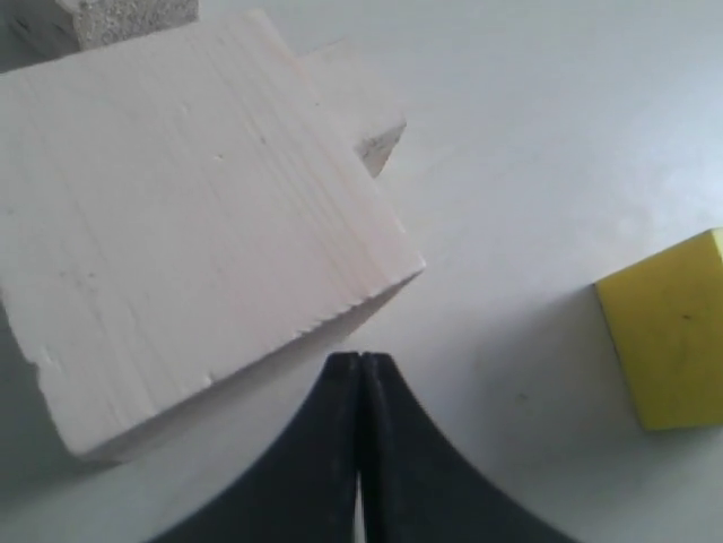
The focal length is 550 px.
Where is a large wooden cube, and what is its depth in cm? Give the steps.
Position in the image: (193, 216)
Edge pixels: (79, 54), (250, 364)
Apparent span = √((250 − 79)² + (364 − 54)²) = 354 px
Actual span ≈ 7.8 cm
Depth = focal length × actual span ÷ apparent span = 550 × 7.8 ÷ 354 = 12.1 cm
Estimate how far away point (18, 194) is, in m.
0.109
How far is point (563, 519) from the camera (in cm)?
19.3
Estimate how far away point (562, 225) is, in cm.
23.8
